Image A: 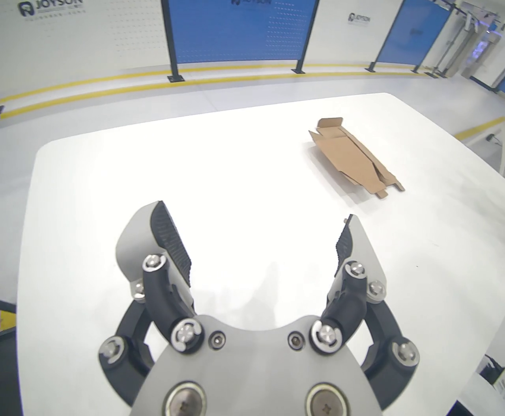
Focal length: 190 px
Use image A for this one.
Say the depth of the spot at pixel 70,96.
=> Approx. 1.18 meters
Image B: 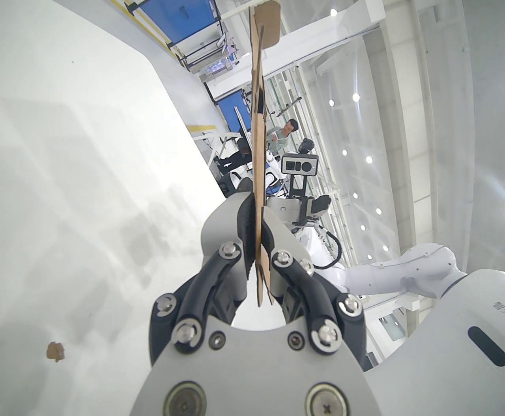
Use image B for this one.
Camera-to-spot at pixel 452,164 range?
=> Approx. 2.98 meters
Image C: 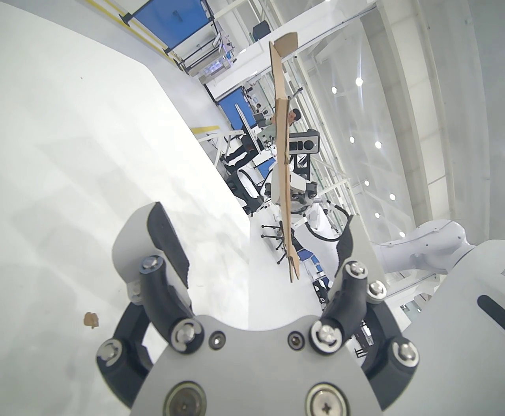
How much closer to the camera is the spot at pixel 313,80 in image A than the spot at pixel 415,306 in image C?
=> 3.19 meters
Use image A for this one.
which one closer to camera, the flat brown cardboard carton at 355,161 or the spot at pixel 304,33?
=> The flat brown cardboard carton at 355,161
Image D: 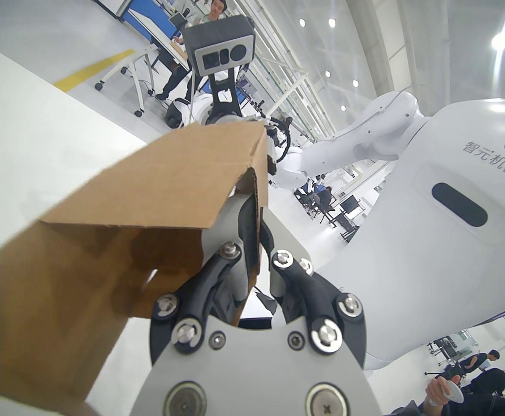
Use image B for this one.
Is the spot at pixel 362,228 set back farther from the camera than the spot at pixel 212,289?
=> Yes
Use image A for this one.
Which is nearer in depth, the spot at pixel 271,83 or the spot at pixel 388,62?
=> The spot at pixel 271,83
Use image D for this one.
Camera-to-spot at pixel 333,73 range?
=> Approx. 4.93 meters
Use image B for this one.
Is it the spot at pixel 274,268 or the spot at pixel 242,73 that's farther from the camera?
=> The spot at pixel 242,73
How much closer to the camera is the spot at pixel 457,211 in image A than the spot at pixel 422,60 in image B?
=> 2.27 meters
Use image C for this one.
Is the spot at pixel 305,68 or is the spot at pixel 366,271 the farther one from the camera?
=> The spot at pixel 305,68
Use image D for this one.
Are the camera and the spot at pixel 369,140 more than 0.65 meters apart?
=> No
